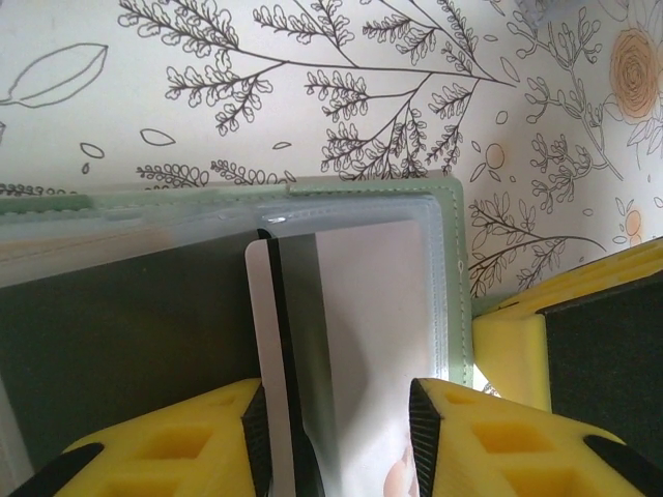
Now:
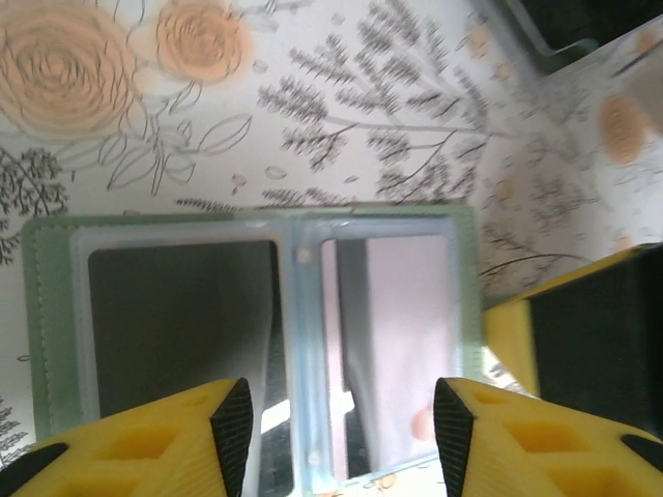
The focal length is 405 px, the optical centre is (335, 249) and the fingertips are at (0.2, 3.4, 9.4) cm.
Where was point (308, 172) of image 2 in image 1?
[211, 135]
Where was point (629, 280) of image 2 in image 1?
out of view
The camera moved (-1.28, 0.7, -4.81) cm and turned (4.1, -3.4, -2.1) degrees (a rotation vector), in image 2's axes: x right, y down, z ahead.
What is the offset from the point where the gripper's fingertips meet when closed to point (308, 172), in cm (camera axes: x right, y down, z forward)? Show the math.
Same point in image 1: (211, 135)
Lens distortion: small
Corrected for the turn = (211, 135) rotated by (-4.1, 3.4, 2.1) degrees = (242, 163)
Parallax in x = 242 − 308 = -66 px
Pixels from centre = 242 − 335 = -93 px
Depth = (focal length × move right − pixels from centre × move ahead) ÷ parallax = (405 × (-1.28) − (-93) × (-4.81)) ÷ (-66) = (-518.4 − 447.33) ÷ (-66) = -965.73 ÷ (-66) = 14.6 cm
Right of the camera = (x − centre x) × depth ÷ focal length = (308 − 335) × 14.6 ÷ 405 = -1.0 cm
Down from the camera = (y − centre y) × depth ÷ focal length = (172 − 249) × 14.6 ÷ 405 = -2.8 cm
Offset = (right, down, depth) − fingertips = (-1.0, -2.8, 14.6) − (0.2, 3.4, 9.4) = (-1.2, -6.2, 5.2) cm
Between the fingers? no
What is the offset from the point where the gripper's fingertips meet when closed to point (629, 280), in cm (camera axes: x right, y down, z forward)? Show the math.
Same point in image 1: out of view, so can't triangulate
Depth by eye ≈ 11.7 cm
Right of the camera = (x − centre x) × depth ÷ focal length = (629 − 335) × 11.7 ÷ 405 = 8.5 cm
Down from the camera = (y − centre y) × depth ÷ focal length = (280 − 249) × 11.7 ÷ 405 = 0.9 cm
Offset = (right, down, depth) − fingertips = (8.5, 0.9, 11.7) − (0.2, 3.4, 9.4) = (8.3, -2.5, 2.3) cm
Between the fingers? no
